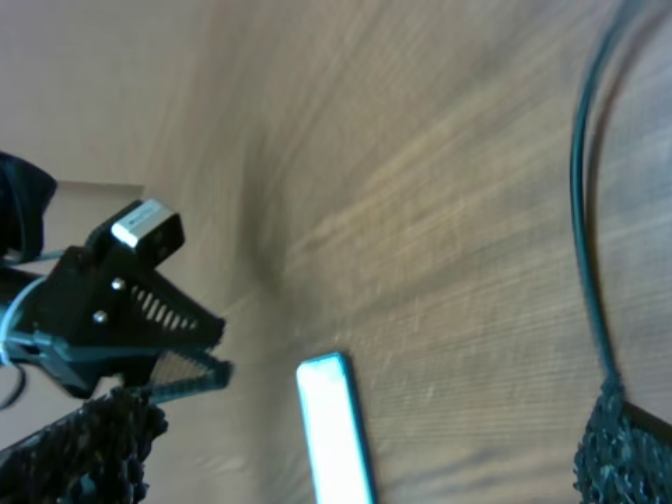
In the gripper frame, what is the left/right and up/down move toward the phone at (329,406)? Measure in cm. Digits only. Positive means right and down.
(-3.2, 17.2)

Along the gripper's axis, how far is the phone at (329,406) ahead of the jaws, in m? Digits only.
0.183

